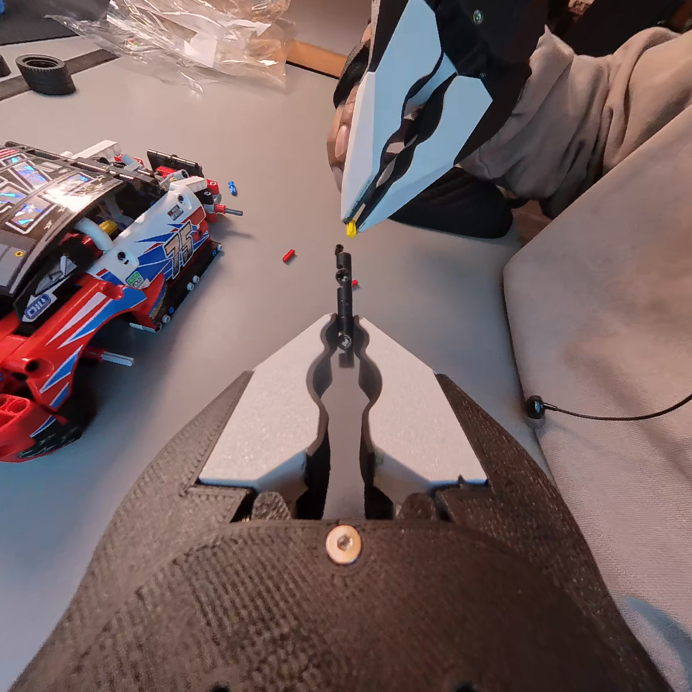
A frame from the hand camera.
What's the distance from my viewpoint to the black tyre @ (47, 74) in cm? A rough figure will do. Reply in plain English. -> The distance between the lens and the black tyre @ (47, 74) is 31 cm.
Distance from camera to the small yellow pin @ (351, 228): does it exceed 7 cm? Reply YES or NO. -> YES
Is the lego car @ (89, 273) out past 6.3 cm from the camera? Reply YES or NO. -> YES
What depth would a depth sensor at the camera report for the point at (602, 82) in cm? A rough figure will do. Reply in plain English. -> The point at (602, 82) has a depth from the camera of 27 cm.
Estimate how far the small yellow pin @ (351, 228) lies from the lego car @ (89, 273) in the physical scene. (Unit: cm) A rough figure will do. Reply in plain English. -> The vector from the lego car @ (89, 273) to the small yellow pin @ (351, 228) has a length of 14 cm.
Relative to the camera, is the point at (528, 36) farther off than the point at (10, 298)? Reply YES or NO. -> YES
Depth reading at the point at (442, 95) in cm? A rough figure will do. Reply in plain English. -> The point at (442, 95) sits 15 cm from the camera.
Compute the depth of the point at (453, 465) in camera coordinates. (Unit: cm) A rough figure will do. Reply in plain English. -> The point at (453, 465) sits 7 cm from the camera.
